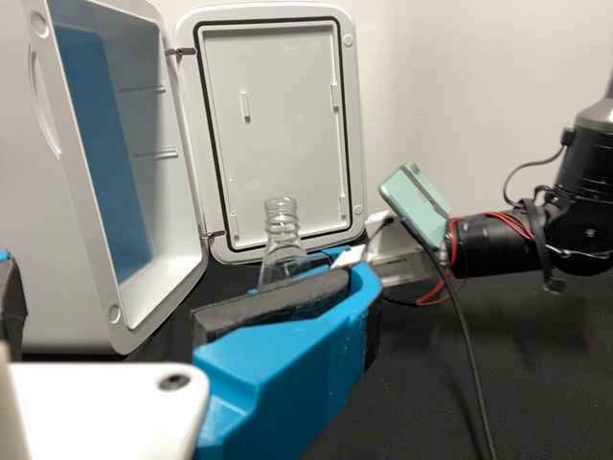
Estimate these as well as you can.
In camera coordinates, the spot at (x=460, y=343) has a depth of 42.7 cm.
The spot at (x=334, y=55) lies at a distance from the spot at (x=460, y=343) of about 45.3 cm.
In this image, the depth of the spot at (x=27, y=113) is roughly 36.2 cm.
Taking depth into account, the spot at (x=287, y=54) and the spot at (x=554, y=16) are 40.9 cm apart.
